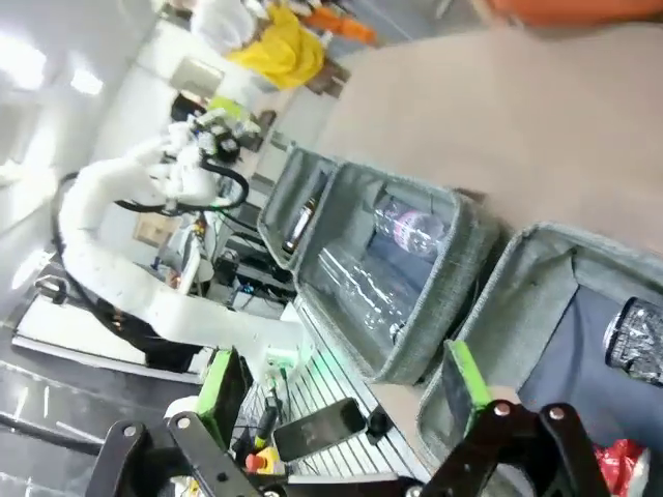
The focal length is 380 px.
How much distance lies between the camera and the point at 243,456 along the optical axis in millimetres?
852

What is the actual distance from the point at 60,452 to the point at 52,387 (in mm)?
694

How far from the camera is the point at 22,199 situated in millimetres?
2613

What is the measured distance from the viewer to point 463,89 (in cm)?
54.0

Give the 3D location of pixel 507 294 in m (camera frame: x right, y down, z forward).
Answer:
(0.157, 0.035, 0.312)

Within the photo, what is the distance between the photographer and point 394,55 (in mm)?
782

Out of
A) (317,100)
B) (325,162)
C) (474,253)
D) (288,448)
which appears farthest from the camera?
(317,100)

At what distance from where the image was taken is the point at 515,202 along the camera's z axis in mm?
396

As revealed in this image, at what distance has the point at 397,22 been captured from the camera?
5.738 feet

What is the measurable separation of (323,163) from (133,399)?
3.306 metres

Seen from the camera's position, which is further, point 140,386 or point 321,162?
point 140,386

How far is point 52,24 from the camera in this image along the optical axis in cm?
186.4

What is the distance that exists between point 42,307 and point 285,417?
3.448 m

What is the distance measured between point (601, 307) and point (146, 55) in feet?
18.787

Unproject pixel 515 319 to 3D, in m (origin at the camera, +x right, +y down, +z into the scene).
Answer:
(0.174, 0.061, 0.327)

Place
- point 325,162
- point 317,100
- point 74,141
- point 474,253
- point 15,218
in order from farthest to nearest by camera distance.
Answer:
1. point 74,141
2. point 15,218
3. point 317,100
4. point 325,162
5. point 474,253

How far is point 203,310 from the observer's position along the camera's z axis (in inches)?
34.80

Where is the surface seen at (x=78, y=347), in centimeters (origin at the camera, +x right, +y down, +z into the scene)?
(-245.2, 88.5, 299.2)

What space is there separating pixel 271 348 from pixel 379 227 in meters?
0.518

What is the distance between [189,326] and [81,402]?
116.09 inches

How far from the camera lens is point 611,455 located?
18.4 centimetres

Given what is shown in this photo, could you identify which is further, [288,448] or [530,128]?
[288,448]

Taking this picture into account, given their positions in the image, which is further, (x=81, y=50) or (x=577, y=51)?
(x=81, y=50)
